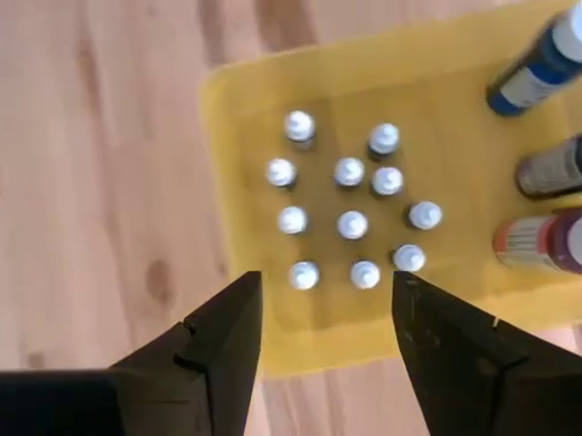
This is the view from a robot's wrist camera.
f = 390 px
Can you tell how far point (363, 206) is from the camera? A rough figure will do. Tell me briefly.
Approximately 287mm.
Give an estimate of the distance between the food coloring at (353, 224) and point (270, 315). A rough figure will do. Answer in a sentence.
It comes to 96mm.
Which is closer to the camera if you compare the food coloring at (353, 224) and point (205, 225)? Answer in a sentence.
I'd say the food coloring at (353, 224).
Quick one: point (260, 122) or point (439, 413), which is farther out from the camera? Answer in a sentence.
The more distant is point (260, 122).
